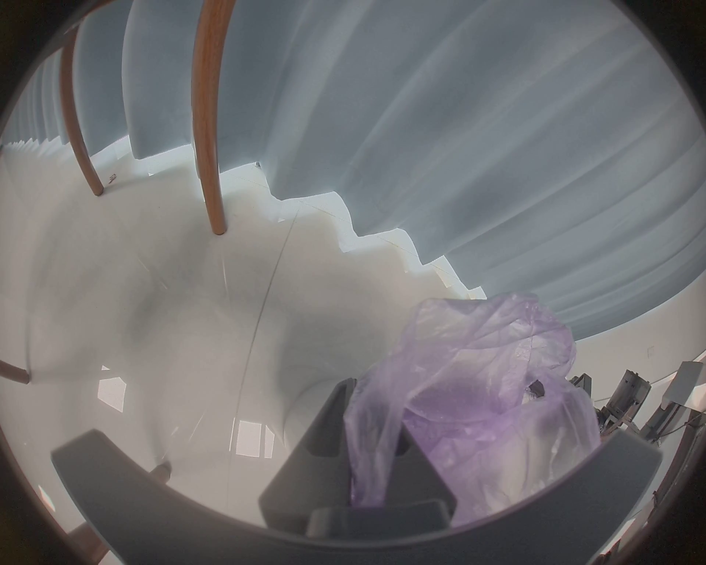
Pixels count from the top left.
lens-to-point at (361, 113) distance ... 24.6 cm
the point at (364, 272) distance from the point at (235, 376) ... 33.5 cm
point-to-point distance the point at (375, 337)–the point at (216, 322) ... 30.6 cm
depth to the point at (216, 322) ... 26.4 cm
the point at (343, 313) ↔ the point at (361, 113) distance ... 36.8 cm
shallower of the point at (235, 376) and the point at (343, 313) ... The point at (235, 376)
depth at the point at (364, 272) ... 44.9 cm
